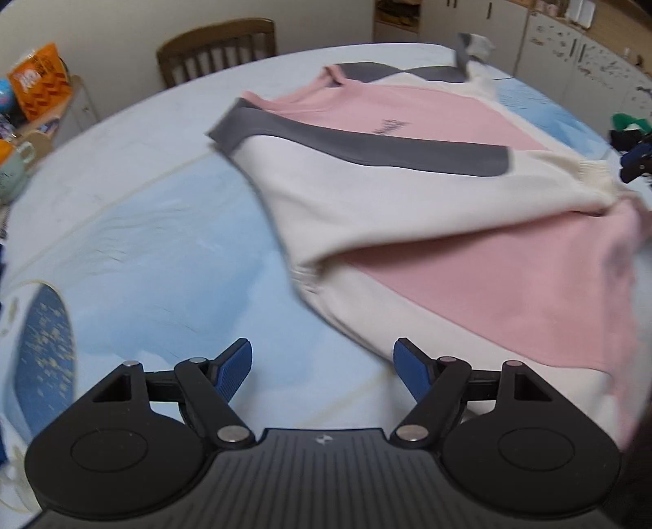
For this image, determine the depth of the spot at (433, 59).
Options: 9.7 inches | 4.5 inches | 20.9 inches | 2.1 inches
20.9 inches
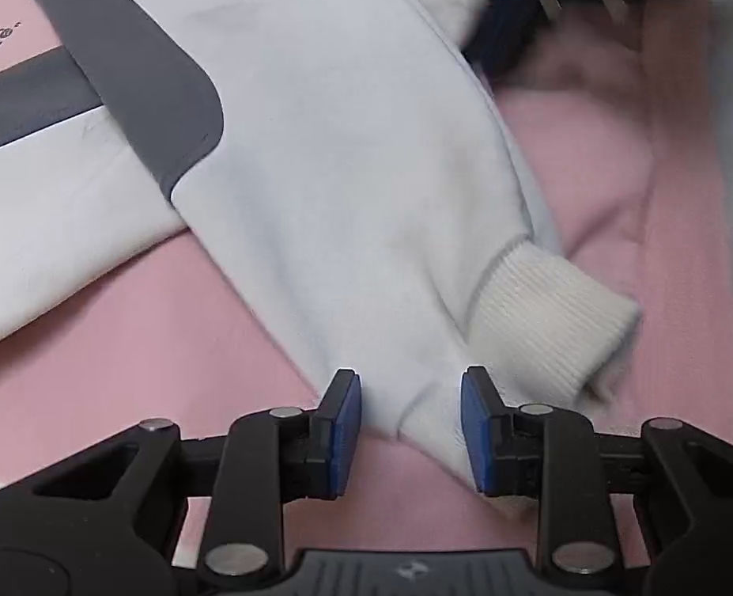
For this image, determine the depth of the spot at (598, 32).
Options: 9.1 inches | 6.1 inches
9.1 inches
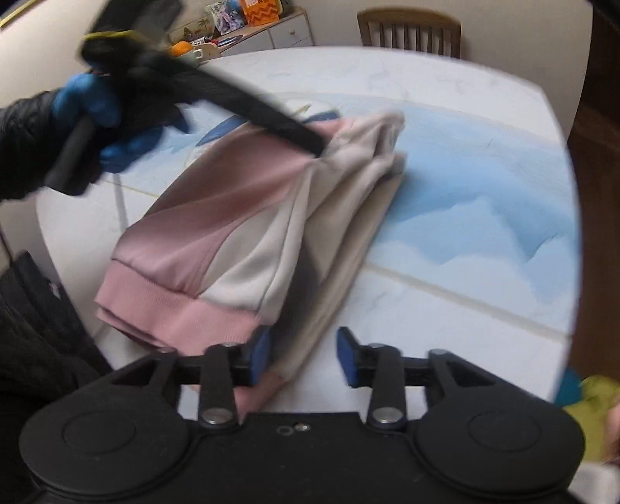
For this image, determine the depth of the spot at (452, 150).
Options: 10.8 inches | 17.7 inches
10.8 inches
